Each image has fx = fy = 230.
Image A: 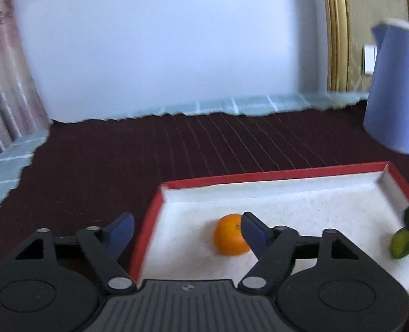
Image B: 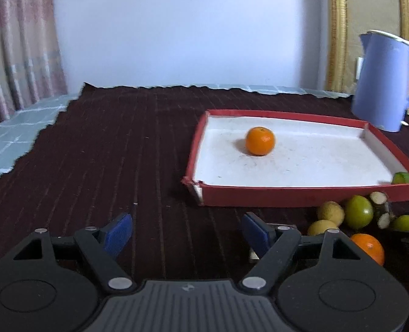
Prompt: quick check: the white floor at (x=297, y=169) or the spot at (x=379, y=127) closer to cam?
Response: white floor at (x=297, y=169)

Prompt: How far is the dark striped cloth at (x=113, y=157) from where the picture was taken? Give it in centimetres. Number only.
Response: 30.5

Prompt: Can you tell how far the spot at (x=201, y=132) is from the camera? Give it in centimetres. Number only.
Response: 30.0

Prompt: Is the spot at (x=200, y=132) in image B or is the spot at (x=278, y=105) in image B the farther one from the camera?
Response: spot at (x=278, y=105) in image B

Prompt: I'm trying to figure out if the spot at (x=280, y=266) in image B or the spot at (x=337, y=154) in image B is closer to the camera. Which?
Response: spot at (x=280, y=266) in image B

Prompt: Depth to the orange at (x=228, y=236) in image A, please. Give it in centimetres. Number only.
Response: 20.2

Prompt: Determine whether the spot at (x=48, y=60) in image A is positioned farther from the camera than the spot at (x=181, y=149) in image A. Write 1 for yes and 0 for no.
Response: 1

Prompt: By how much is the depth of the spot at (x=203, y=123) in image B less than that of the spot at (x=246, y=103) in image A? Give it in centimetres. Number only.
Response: 20.1

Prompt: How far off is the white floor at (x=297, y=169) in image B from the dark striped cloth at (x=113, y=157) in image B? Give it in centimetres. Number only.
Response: 24.9

